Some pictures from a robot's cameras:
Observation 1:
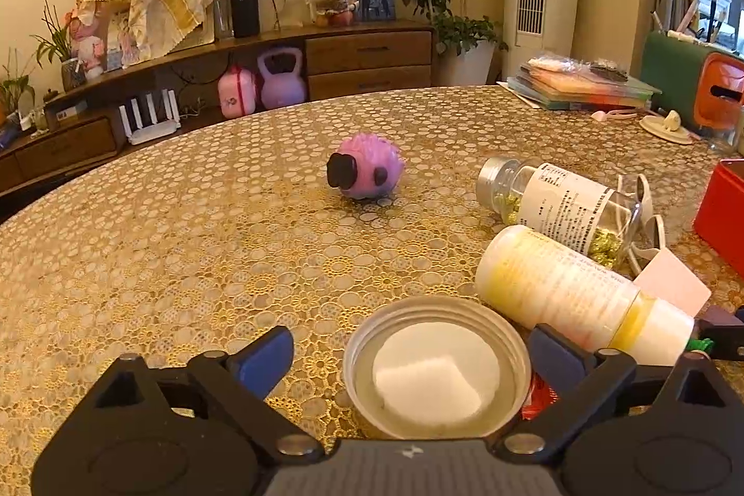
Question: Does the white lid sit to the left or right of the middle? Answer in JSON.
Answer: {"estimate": "right"}

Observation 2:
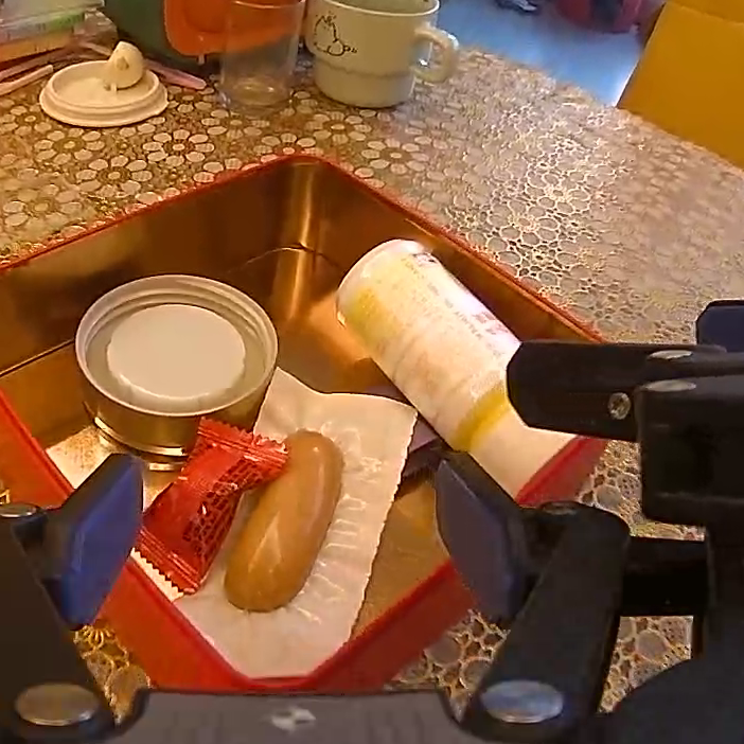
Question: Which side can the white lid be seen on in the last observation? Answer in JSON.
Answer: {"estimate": "left"}

